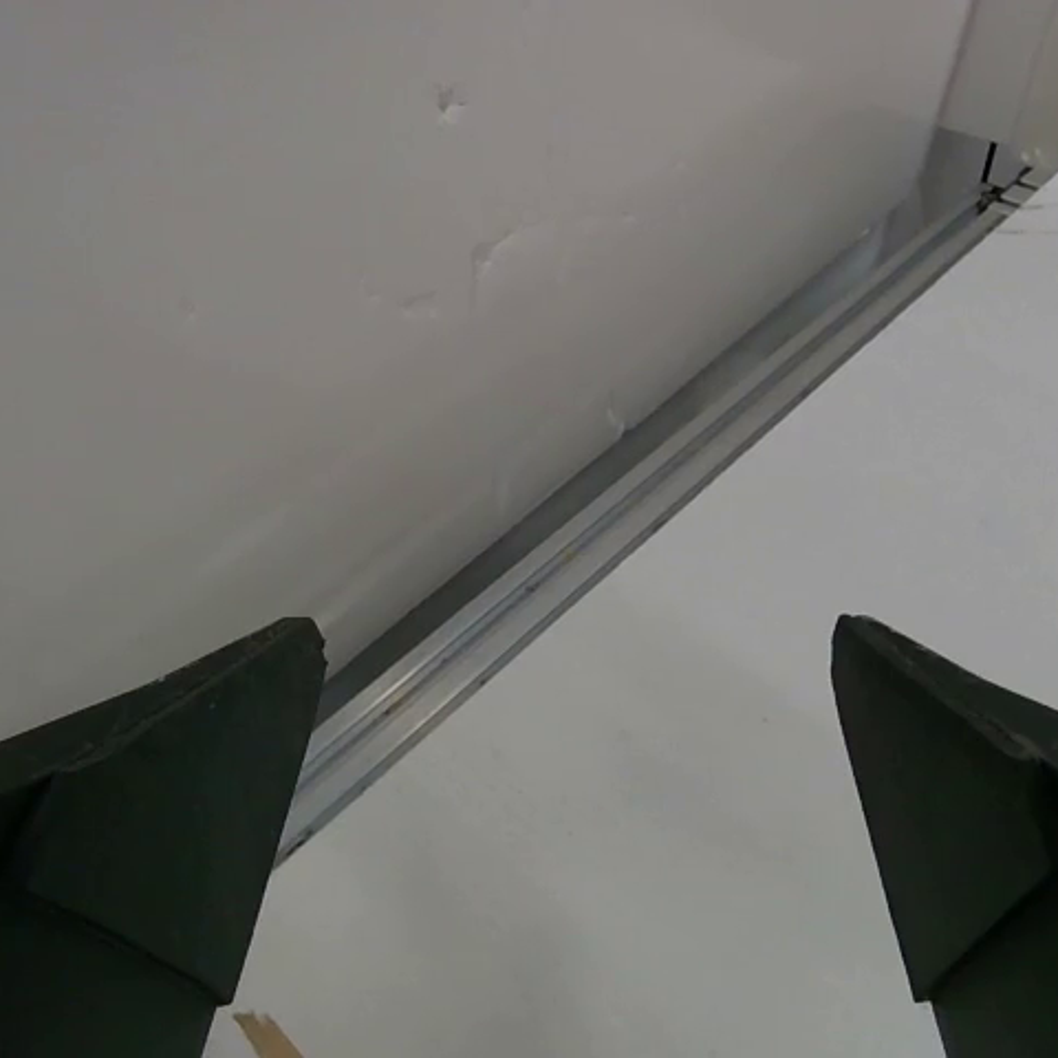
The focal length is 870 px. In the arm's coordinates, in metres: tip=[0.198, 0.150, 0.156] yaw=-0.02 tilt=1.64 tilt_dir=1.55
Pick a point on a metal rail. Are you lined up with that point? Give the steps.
Metal rail: at (620, 519)
Where the gripper would land if it went straight down: (604, 936)
Error right in the picture: about 0.007 m
Error up in the picture: about 0.181 m
Picture right, in the arm's axes = (cos(yaw), sin(yaw)) = (cos(-0.02), sin(-0.02)) = (1.000, -0.020)
Picture up, in the arm's axes = (-sin(yaw), cos(yaw)) = (0.020, 1.000)
Move = error right * picture right + error up * picture up = 0.007 * (1.000, -0.020) + 0.181 * (0.020, 1.000) = (0.011, 0.181) m
Target = tip + move = (0.198, 0.150) + (0.011, 0.181) = (0.209, 0.331) m
Distance to move = sqrt(0.011^2 + 0.181^2) = 0.181 m
Lined up (within 0.02 m)? 0.181 >= 0.02, so no
